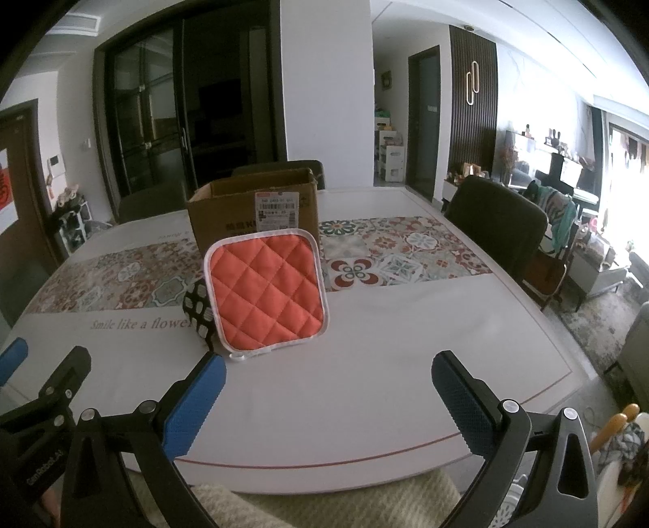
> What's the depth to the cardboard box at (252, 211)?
~40.4 cm
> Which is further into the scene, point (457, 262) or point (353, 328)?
point (457, 262)
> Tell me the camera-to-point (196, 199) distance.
~42.0 cm
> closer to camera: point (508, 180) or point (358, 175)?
point (358, 175)
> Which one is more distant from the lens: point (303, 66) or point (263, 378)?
point (303, 66)
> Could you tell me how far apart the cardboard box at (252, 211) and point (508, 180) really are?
~301.9 cm
